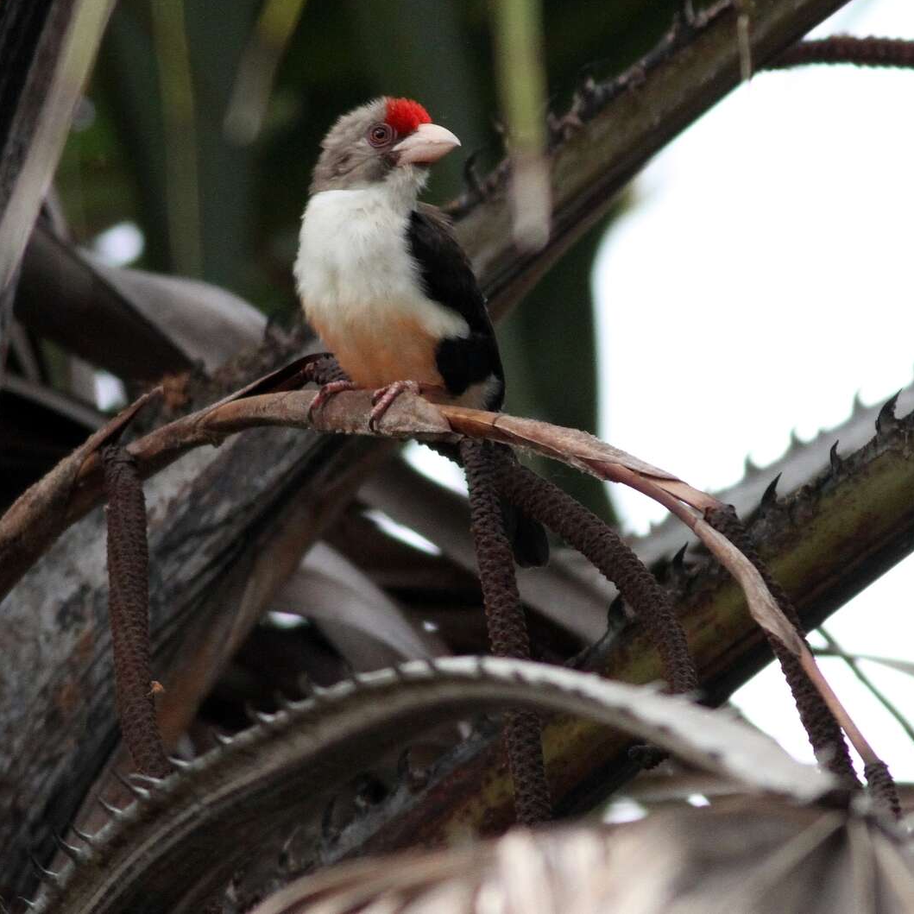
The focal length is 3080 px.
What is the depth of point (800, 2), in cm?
95.9
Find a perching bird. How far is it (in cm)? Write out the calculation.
Pixel: (397, 274)
Endpoints: (344, 116), (528, 564)
Size in pixels = √((528 - 344)² + (564 - 116)²) = 484 px
True size ≈ 18.9 cm
Depth = focal length × true size / size in pixels = 3080 × 18.9 / 484 = 120.3 cm
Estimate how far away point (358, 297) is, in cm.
118.5
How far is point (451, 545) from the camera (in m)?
1.071
